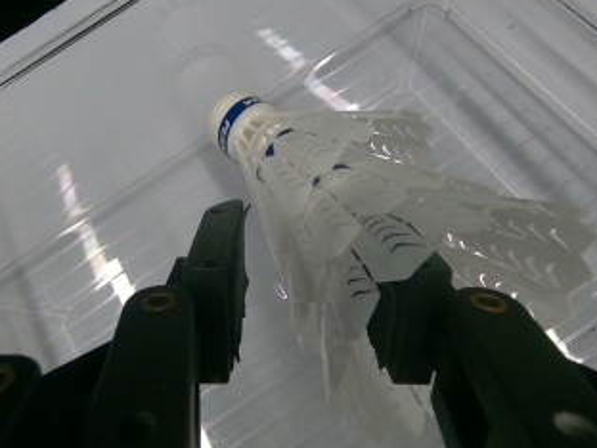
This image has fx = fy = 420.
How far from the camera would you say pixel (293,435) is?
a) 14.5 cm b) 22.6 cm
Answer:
a)
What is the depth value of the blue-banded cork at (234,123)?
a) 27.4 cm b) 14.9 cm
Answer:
b)
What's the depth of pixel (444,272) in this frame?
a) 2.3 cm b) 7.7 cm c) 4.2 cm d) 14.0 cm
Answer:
b)
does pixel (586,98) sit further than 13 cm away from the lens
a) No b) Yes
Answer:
b)
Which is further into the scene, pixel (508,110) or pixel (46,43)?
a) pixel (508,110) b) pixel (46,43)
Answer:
b)
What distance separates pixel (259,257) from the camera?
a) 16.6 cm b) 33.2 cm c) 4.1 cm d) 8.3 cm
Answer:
a)
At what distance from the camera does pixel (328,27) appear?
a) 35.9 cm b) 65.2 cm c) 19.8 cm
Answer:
c)
